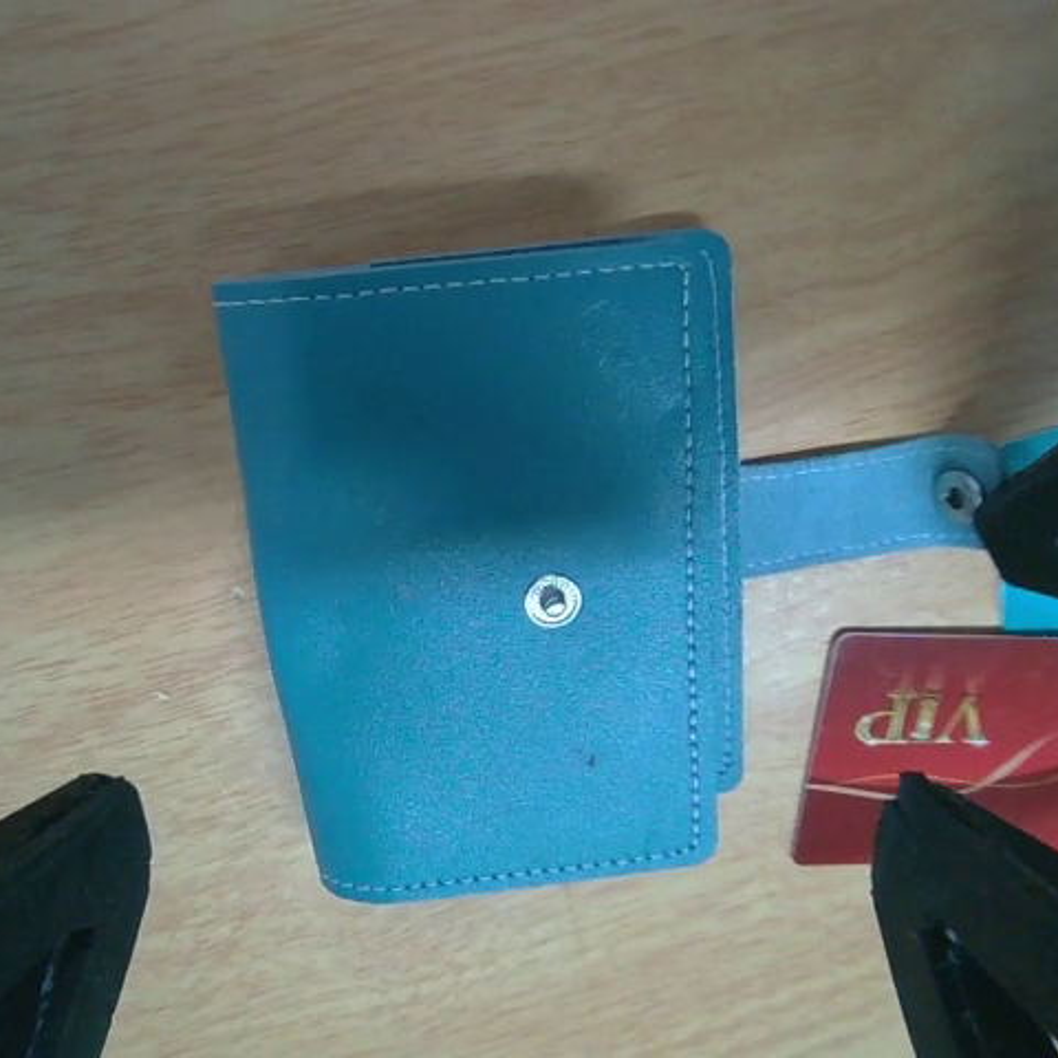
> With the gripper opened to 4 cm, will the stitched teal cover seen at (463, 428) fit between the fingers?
Nope.
